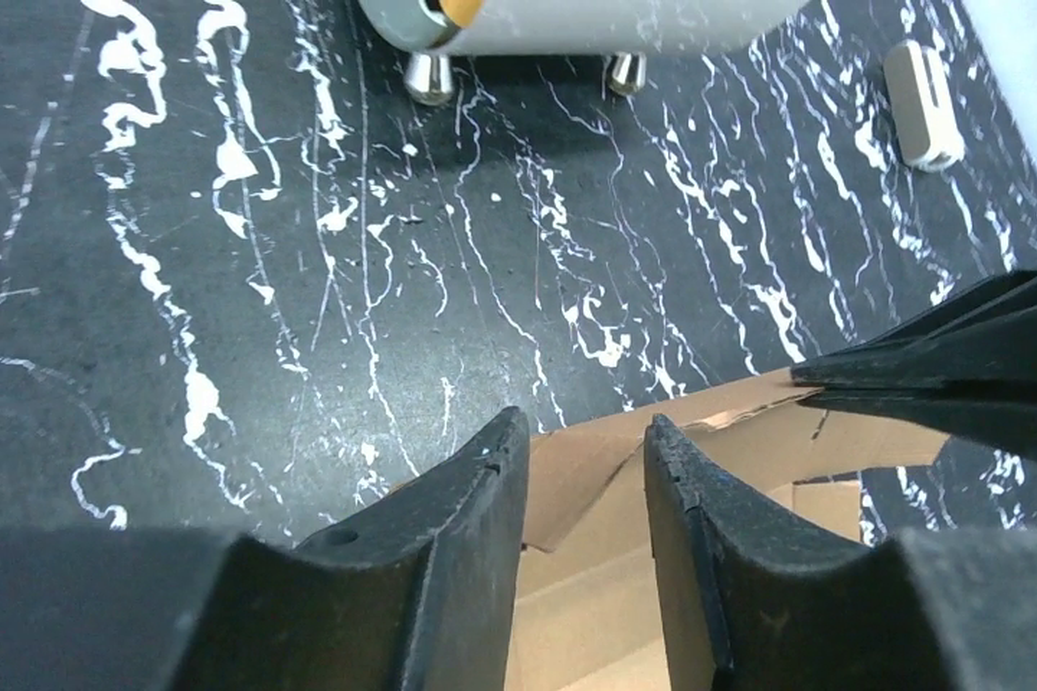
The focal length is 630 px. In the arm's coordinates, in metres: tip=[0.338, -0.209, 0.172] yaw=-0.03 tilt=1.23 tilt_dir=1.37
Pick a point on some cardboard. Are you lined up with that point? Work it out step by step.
Cardboard: pixel (585, 626)
Spot straight below the gripper: (433, 485)
Gap right in the picture: about 0.076 m
Gap up in the picture: about -0.063 m
Picture right, in the arm's axes = (cos(yaw), sin(yaw)) = (cos(-0.03), sin(-0.03)) = (1.000, -0.030)
Picture up, in the arm's axes = (-sin(yaw), cos(yaw)) = (0.030, 1.000)
Move = gap right * picture right + gap up * picture up = 0.076 * (1.000, -0.030) + (-0.063) * (0.030, 1.000) = (0.074, -0.065) m
New position = tip + move = (0.338, -0.209) + (0.074, -0.065) = (0.412, -0.274) m
Length of the move = sqrt(0.074^2 + (-0.065)^2) = 0.098 m
Lined up (within 0.02 m)? 0.098 >= 0.02, so no
